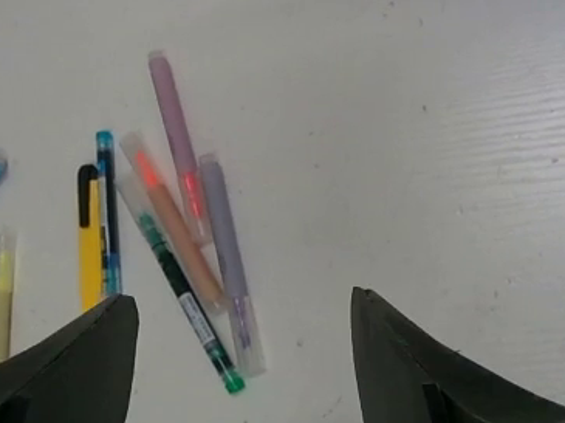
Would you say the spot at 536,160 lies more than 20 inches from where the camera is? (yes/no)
no

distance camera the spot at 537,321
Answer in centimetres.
26.2 centimetres

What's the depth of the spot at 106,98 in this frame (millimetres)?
381 millimetres

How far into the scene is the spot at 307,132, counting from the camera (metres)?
0.320 metres

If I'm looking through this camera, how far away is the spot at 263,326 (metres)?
0.314 metres

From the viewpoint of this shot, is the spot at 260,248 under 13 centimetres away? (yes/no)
no

